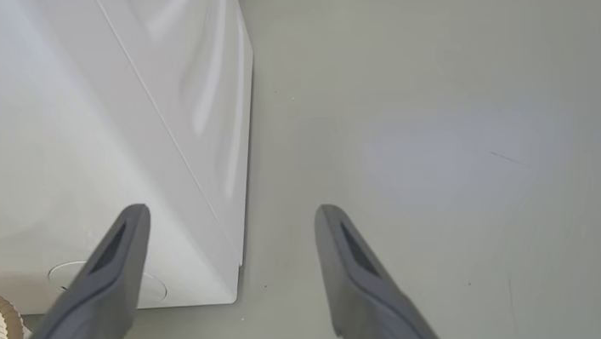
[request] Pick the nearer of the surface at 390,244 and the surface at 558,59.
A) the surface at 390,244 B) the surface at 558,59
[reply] A) the surface at 390,244
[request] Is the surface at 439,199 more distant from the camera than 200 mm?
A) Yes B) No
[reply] A) Yes
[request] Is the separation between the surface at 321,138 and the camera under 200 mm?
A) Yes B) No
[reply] B) No
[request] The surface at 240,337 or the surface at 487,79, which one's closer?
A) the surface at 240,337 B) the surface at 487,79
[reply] A) the surface at 240,337
